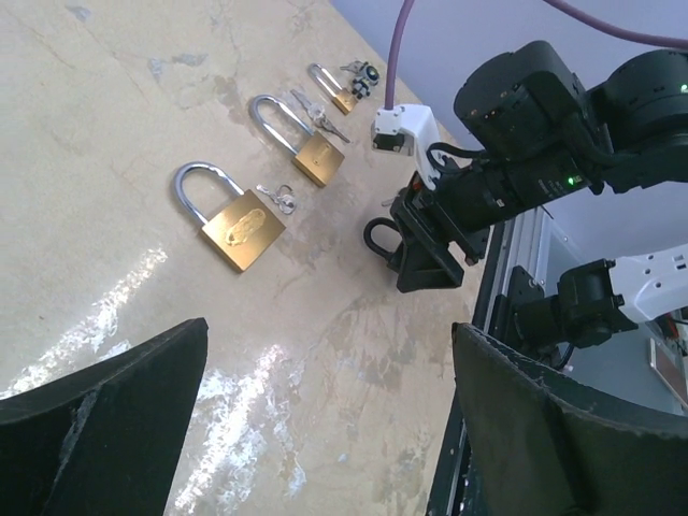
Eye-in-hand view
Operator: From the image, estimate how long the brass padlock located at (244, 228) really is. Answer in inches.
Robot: About 3.9 inches.
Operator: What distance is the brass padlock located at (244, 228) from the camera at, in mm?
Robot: Maybe 368 millimetres.
